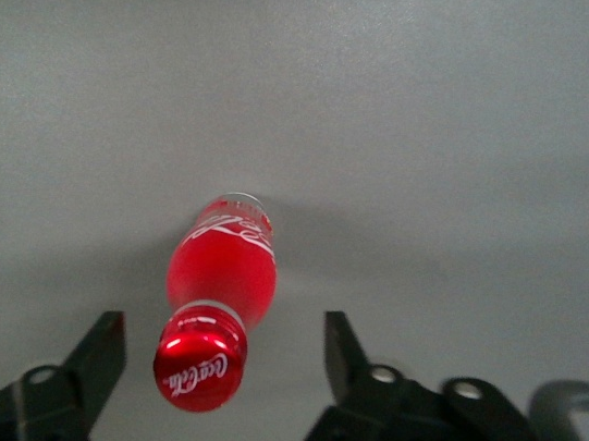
In a 1x2 grid whose cells are indexed by decreasing x, which cell contains the red cap near column 203, row 346, column 1 or column 0?
A) column 1
B) column 0
A

Is a right pan the correct fix for the red cap near column 203, row 346 being off-centre?
A) yes
B) no
B

Zoomed in at the bottom of this image and scrolling up, which of the red cap near column 203, row 346 or the bottle near column 222, row 272 comes into view first?
A) the bottle
B) the red cap
B

